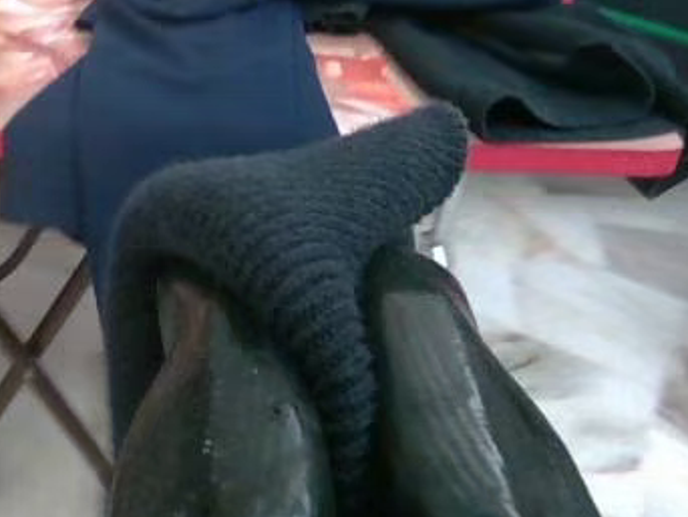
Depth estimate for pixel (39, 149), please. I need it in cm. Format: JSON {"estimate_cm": 37.7}
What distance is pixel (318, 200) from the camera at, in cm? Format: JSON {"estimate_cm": 7.8}
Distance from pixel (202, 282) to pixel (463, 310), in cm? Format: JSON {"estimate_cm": 2.5}
